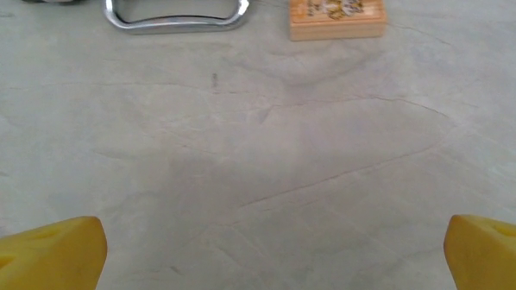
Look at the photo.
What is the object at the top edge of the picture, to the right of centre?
It is an orange wooden block with dark markings on it.

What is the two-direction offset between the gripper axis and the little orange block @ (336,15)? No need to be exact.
Right 41 millimeters, up 31 millimeters.

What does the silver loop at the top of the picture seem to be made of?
It seems to be made of metal.

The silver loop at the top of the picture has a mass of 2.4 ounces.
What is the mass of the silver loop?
2.4 ounces

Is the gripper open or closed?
It is open.

